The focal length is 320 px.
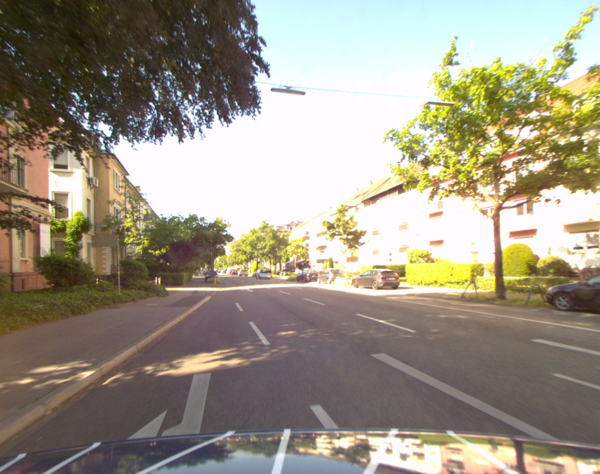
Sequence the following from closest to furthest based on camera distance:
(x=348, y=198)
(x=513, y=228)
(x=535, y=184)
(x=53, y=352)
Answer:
(x=53, y=352)
(x=535, y=184)
(x=513, y=228)
(x=348, y=198)

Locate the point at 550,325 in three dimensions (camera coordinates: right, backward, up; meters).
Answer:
(6.69, -8.55, -2.40)

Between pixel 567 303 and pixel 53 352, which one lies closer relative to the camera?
pixel 53 352

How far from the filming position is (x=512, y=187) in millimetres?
16670

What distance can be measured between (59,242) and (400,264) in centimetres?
3114

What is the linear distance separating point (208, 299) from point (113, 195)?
62.3 feet

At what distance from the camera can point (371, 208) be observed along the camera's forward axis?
157ft

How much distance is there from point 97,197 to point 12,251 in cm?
1581

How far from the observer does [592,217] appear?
807 inches

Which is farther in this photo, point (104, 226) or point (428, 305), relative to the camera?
point (104, 226)

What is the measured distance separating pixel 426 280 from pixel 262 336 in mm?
19184

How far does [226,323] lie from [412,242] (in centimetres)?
3236

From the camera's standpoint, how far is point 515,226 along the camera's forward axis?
25146 mm

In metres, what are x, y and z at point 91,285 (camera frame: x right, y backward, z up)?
(-9.86, -14.42, -2.29)

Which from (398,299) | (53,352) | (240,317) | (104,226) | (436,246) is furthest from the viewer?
(436,246)

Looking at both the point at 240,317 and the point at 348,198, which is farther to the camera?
the point at 348,198

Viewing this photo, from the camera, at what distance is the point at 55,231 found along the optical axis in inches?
925

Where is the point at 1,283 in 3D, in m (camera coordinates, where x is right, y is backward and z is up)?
(-9.98, -10.07, -1.57)

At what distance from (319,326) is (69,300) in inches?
360

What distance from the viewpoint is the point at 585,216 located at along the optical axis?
20.8 meters

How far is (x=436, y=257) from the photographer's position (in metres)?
31.6

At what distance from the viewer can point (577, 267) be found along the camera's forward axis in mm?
21510

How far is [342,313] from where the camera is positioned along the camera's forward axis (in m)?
10.8
